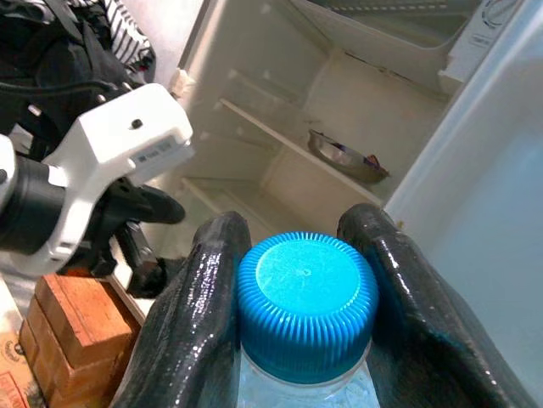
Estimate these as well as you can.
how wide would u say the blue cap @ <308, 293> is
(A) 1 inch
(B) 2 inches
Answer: A
